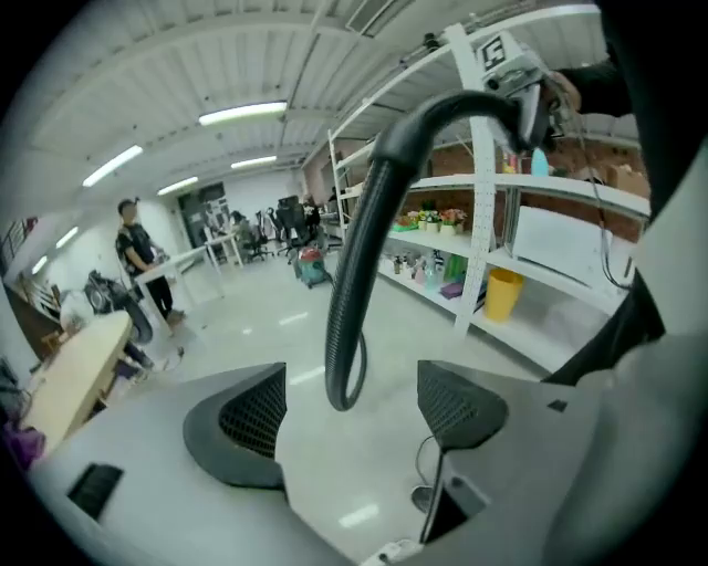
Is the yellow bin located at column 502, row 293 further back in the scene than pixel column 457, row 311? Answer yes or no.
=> No
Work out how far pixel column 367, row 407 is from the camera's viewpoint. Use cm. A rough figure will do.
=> 75
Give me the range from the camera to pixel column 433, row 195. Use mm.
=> 1675
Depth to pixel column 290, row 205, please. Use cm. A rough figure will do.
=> 246
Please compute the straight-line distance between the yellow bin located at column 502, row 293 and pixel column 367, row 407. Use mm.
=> 1005
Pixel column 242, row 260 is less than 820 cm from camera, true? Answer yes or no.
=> Yes
